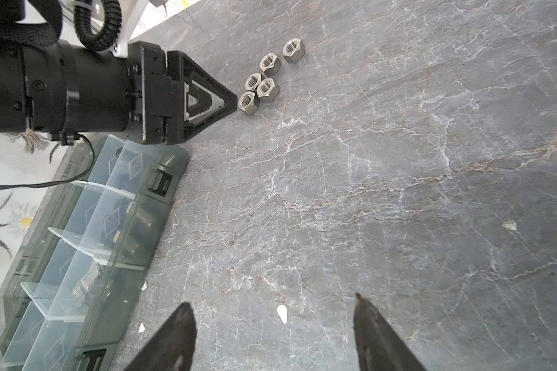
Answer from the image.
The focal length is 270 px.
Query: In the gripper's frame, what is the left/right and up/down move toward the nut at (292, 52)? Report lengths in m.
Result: You'd move 0.028 m to the right and 0.059 m up.
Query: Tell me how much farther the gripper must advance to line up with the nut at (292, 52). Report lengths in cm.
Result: 26.9 cm ahead.
